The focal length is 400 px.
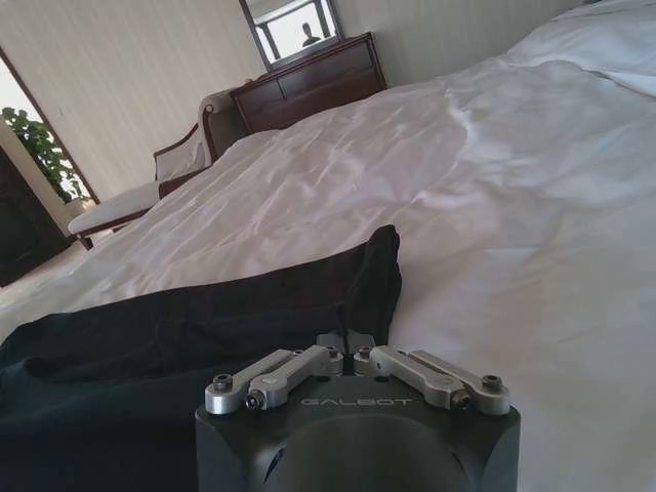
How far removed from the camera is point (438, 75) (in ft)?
10.56

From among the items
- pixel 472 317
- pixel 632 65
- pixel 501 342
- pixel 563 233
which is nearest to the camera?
pixel 501 342

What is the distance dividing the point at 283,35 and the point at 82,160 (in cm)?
244.7

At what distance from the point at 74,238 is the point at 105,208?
165.9 centimetres

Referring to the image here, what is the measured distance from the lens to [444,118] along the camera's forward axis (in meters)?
0.84

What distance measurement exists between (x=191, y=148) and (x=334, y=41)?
1.59 m

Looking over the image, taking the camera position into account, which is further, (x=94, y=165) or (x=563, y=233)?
(x=94, y=165)

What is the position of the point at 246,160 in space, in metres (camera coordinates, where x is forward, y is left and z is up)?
(1.296, 0.247, 0.288)

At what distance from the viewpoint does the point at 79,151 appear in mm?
4053

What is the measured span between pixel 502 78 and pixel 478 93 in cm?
12.0

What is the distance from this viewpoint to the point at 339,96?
9.832 ft

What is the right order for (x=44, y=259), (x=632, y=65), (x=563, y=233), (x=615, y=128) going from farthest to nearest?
(x=44, y=259), (x=632, y=65), (x=615, y=128), (x=563, y=233)

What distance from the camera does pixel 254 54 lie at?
3387 mm

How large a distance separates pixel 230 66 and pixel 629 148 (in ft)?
11.73

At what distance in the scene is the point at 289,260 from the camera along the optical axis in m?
0.50

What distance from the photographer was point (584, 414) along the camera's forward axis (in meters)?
0.20

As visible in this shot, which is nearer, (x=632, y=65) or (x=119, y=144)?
(x=632, y=65)

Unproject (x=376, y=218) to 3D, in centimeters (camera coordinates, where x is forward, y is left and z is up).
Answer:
(52.2, -6.9, 4.0)

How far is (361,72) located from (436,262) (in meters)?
2.83

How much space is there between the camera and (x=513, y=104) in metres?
0.71

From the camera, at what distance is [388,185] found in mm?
614

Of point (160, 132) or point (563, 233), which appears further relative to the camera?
point (160, 132)

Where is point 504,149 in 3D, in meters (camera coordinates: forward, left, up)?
(0.552, -0.251, 0.139)
